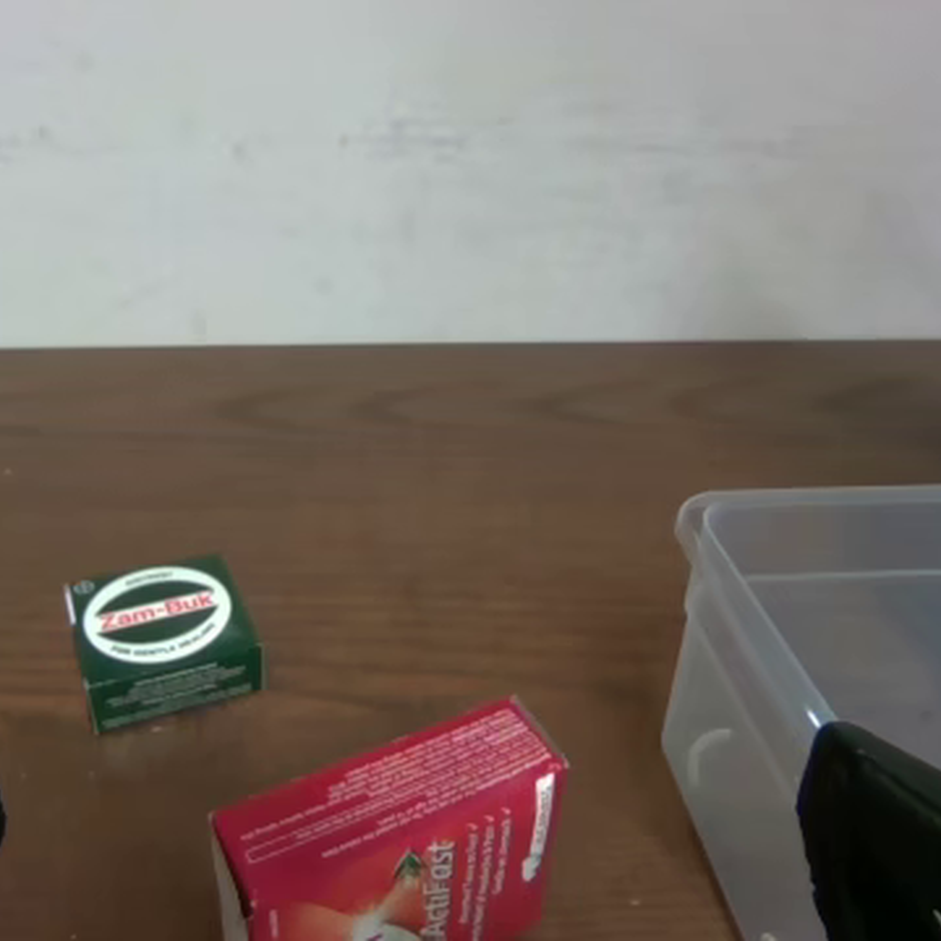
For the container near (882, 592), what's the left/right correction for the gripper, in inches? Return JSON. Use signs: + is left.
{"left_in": -6.8}
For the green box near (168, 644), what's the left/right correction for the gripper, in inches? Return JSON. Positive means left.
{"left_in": 3.1}
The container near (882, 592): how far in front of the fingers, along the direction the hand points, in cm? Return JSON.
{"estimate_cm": 17.1}
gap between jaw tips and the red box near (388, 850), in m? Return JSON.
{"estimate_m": 0.113}
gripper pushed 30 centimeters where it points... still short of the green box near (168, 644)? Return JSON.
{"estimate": false}
